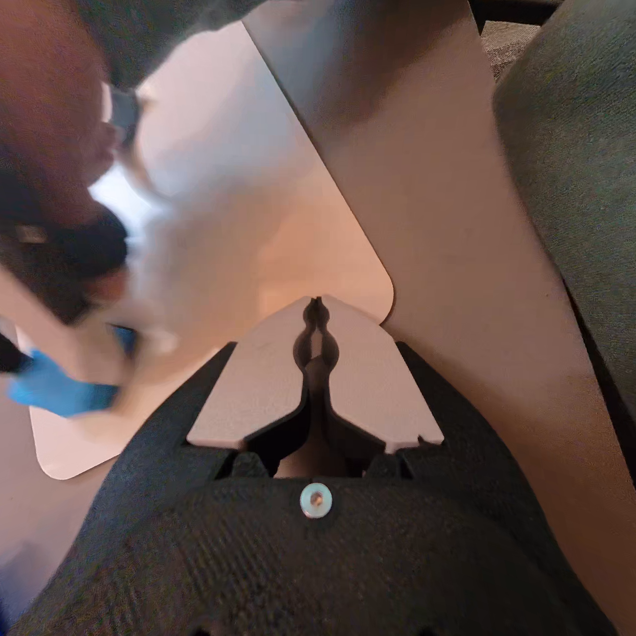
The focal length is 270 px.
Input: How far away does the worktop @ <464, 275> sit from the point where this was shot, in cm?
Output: roughly 14.0 cm
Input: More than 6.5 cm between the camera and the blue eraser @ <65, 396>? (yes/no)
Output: yes
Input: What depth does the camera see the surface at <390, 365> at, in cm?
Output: roughly 8.6 cm
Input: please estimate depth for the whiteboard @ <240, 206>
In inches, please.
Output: roughly 6.7 in
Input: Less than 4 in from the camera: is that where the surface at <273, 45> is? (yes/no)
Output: no
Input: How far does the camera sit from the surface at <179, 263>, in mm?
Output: roughly 169 mm
